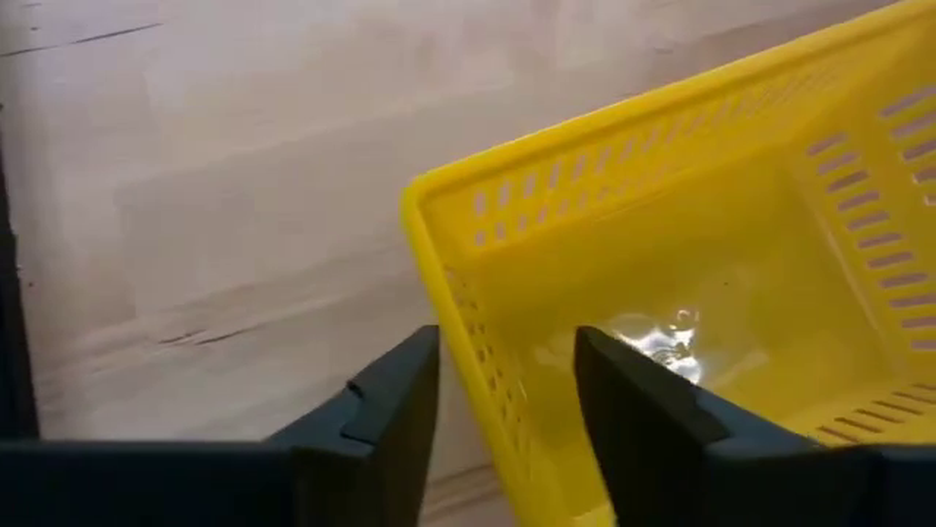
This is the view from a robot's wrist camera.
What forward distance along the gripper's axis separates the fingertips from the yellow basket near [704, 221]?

Something like 66 millimetres.

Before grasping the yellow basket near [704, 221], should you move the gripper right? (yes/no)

yes

